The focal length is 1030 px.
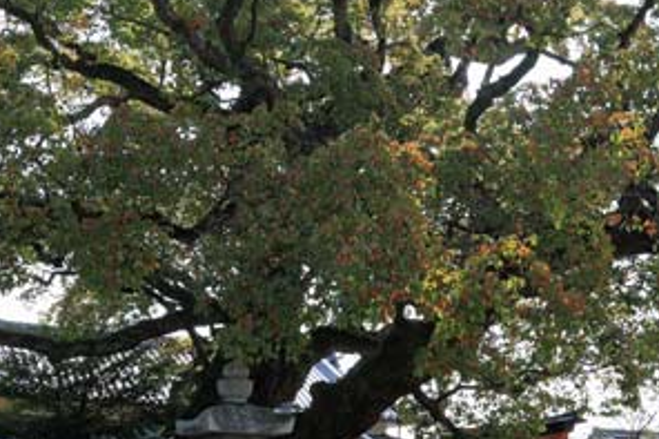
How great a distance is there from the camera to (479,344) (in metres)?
12.8

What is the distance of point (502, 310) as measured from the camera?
9.87 meters

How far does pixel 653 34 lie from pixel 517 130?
2104 mm

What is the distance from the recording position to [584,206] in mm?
9778

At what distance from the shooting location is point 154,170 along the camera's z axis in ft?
37.5

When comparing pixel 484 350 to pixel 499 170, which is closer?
pixel 499 170

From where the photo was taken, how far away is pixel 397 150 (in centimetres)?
1031

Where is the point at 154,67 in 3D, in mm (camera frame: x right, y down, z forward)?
(-2654, -2335, 16101)

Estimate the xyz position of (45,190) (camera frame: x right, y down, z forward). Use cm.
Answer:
(-302, -33, 1149)

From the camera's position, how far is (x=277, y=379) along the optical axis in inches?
560

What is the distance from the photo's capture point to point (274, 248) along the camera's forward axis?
10757 mm

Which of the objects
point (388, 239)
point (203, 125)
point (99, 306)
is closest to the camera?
point (388, 239)

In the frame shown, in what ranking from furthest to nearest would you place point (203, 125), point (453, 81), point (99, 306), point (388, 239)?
point (99, 306)
point (453, 81)
point (203, 125)
point (388, 239)

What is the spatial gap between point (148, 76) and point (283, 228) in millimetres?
6211

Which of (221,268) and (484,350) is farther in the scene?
(484,350)

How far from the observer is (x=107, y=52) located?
1551 cm

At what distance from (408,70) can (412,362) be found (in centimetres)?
381

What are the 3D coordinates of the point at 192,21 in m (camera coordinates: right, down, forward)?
(-1.70, -2.49, 13.05)

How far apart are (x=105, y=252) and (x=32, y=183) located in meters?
1.06

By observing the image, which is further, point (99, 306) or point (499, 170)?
point (99, 306)

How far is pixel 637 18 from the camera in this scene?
11.9 metres

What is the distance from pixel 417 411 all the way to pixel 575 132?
33.8 feet

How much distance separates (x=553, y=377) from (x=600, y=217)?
18.2ft
